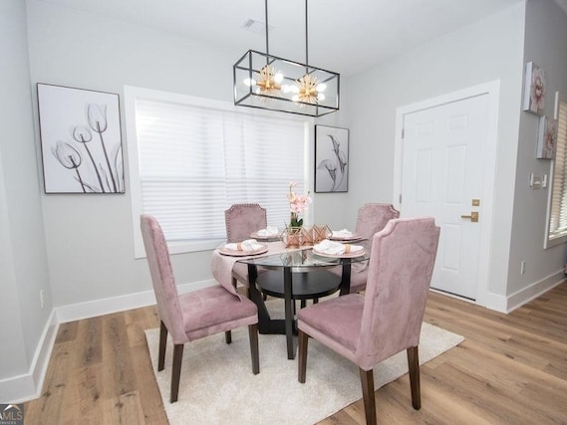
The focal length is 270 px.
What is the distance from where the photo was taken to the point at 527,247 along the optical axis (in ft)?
9.36

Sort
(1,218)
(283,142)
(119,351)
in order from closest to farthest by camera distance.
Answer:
(1,218) → (119,351) → (283,142)

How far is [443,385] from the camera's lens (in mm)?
1686

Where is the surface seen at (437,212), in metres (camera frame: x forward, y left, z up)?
(3.12, -1.74, 0.00)

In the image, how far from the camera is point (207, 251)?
316 centimetres

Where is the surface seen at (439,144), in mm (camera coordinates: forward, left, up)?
(3052, -1728, 749)

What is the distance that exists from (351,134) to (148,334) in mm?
3523

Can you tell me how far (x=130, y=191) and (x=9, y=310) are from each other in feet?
4.63

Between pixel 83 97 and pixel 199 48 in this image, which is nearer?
pixel 83 97

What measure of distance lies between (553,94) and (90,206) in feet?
15.4

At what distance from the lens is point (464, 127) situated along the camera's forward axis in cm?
285

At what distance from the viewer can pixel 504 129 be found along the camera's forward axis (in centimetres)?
257

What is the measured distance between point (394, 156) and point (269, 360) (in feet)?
9.15

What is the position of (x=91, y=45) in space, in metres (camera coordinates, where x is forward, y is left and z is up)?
(2.43, 1.73, 1.50)

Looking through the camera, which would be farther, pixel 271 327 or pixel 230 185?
pixel 230 185

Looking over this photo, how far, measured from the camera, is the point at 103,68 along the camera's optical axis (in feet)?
8.17

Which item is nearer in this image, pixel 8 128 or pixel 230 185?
pixel 8 128

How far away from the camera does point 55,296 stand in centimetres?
241

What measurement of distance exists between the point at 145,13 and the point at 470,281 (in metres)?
4.10

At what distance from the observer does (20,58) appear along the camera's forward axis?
193 cm

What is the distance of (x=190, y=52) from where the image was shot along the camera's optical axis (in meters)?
2.91

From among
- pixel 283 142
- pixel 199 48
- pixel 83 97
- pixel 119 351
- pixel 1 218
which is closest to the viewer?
pixel 1 218

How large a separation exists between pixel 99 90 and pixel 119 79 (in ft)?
0.70
